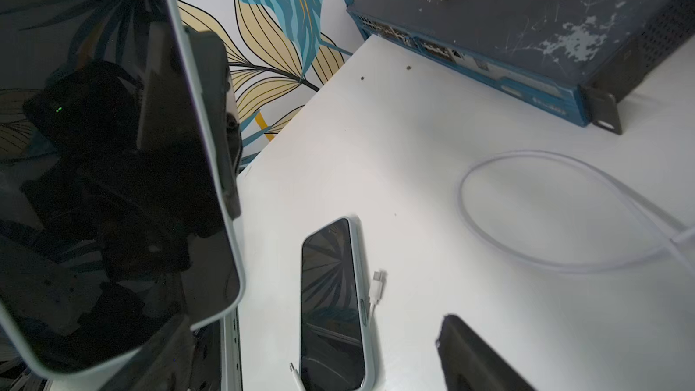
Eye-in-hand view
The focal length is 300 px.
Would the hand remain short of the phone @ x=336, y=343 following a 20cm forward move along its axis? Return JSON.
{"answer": false}
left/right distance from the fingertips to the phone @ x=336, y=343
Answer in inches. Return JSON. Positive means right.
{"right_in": 0.7}
